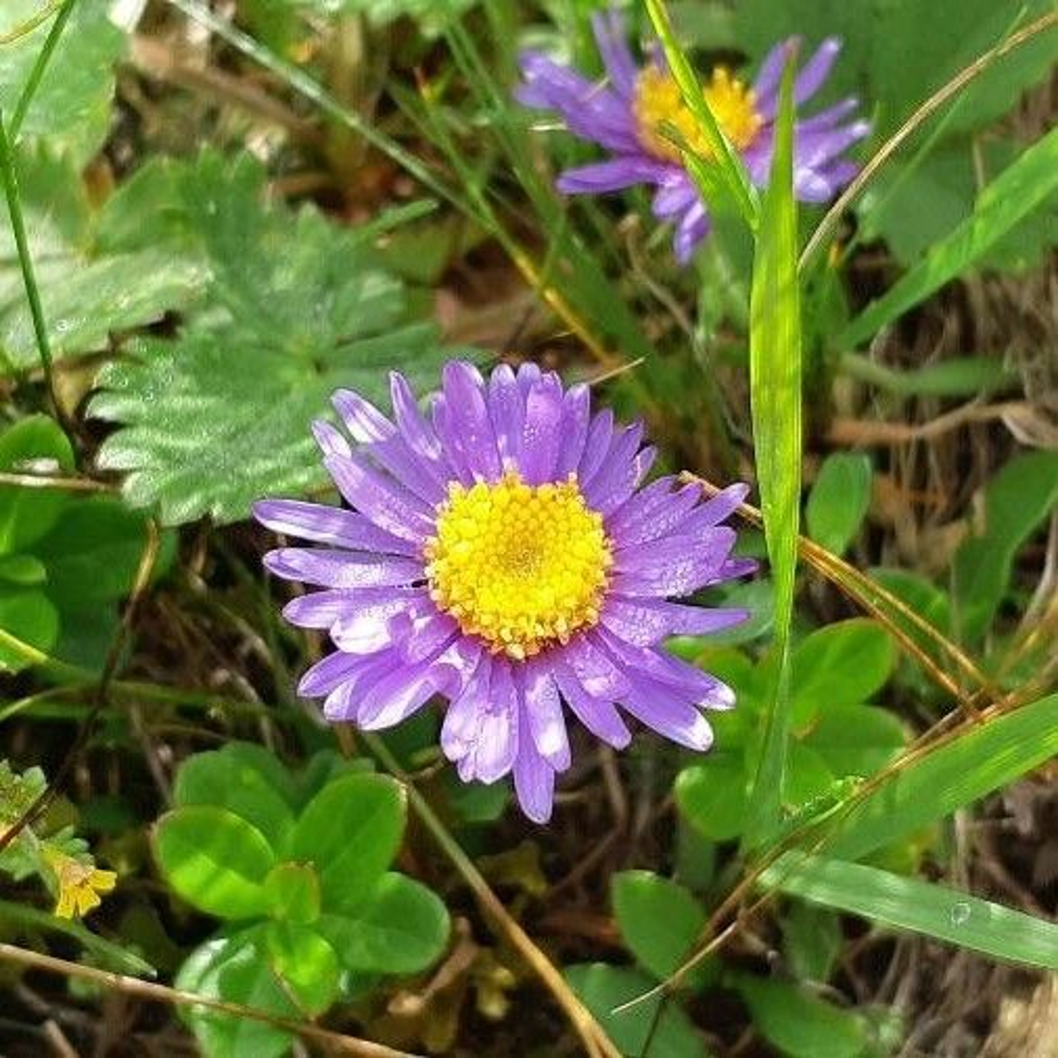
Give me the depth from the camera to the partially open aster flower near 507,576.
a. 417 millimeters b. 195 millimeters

b. 195 millimeters

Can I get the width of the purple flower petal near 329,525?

3 millimeters

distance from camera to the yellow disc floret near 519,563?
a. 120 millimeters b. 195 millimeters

b. 195 millimeters

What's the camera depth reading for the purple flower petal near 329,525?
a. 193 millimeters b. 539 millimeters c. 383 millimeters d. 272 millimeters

a. 193 millimeters

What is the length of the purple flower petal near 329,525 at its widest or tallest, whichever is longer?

13 millimeters

